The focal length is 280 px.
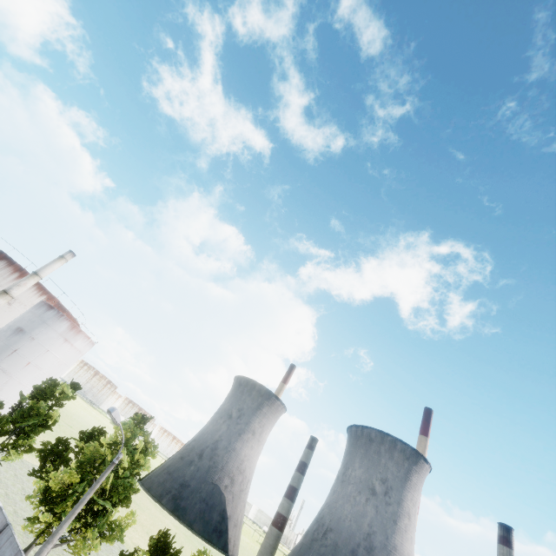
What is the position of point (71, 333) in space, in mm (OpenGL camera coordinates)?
(-38246, -10226, -51531)

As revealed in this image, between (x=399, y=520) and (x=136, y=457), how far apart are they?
78298 millimetres

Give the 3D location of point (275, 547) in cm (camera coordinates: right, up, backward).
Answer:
(-61, -7532, -7762)

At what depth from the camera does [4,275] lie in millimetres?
71500

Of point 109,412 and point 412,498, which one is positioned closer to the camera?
point 109,412

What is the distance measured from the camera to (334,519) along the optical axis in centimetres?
6875

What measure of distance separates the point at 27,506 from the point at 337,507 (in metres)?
69.0

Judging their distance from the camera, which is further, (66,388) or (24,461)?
(24,461)

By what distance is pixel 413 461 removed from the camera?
7544cm

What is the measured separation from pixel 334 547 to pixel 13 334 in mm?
79398

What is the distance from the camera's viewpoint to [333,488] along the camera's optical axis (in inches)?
3059

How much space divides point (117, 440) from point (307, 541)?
75.3 m

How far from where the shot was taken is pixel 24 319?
49562 millimetres

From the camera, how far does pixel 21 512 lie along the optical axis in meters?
25.9

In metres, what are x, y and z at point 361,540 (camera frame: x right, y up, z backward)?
(19.11, -59.91, -63.38)

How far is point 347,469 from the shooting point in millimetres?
78062

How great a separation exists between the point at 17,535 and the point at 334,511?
70.8 metres

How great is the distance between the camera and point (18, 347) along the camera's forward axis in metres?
46.7

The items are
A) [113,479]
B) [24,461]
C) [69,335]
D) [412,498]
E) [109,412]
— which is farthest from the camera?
[412,498]

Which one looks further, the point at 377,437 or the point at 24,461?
the point at 377,437

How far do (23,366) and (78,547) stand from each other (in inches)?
1721

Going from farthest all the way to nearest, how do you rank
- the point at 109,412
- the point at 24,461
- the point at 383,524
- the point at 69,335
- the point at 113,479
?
1. the point at 383,524
2. the point at 69,335
3. the point at 24,461
4. the point at 113,479
5. the point at 109,412

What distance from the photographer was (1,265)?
7175cm
